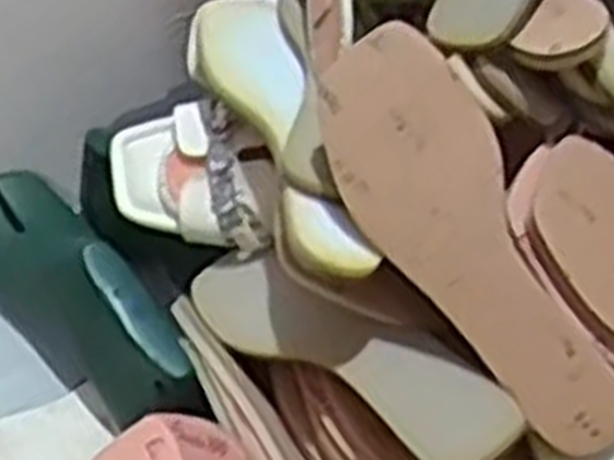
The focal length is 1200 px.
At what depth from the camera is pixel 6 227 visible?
31.93 inches

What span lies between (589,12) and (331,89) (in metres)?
0.137

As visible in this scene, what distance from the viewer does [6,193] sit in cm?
81.9

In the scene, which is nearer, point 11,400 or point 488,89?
point 488,89

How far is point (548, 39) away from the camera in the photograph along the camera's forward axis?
63.9cm

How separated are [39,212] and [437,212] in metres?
0.313

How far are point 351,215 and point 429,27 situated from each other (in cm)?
12.0

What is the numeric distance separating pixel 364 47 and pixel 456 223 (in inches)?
4.14

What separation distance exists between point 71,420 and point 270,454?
0.149m

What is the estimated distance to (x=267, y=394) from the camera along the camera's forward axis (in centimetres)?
71.3

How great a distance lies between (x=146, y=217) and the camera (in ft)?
2.494

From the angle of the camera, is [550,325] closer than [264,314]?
Yes

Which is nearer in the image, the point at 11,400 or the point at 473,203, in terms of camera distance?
the point at 473,203

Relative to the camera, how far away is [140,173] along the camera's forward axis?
768 millimetres

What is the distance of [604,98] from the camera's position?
64.8 centimetres

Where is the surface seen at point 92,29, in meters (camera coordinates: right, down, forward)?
(-0.144, -0.134, 0.808)

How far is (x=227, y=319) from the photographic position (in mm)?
726

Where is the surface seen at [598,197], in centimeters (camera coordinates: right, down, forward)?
(15.3, -1.6, 65.1)

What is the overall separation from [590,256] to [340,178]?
13.6 centimetres

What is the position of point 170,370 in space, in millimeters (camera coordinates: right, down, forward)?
(-80, 82, 696)

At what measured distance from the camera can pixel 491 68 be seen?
2.155 feet
